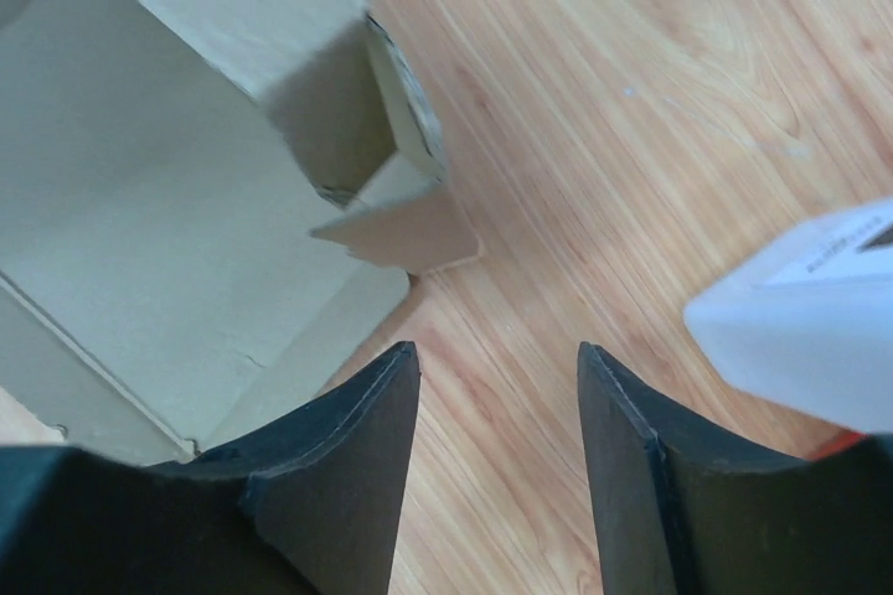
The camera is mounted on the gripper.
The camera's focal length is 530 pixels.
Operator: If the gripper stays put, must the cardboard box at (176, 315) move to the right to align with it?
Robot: Yes.
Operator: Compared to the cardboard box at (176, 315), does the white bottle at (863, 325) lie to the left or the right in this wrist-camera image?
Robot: Right.
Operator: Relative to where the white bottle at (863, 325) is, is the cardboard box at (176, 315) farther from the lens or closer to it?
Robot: Farther.
